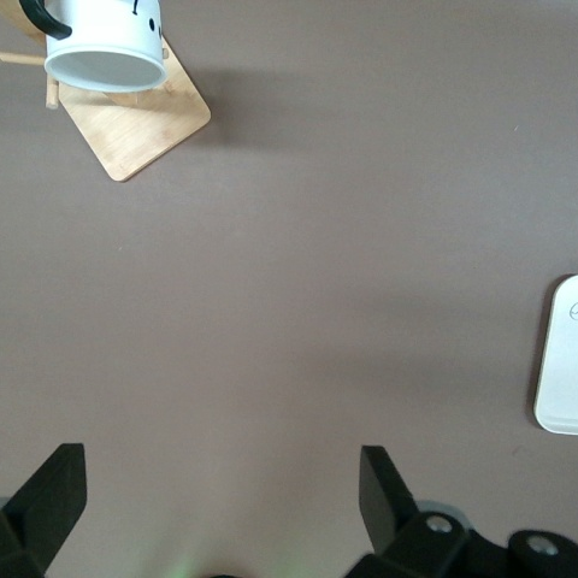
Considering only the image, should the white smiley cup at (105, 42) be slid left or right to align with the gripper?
right
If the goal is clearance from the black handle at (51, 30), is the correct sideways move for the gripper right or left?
right
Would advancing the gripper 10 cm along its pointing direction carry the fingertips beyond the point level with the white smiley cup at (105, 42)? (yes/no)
No
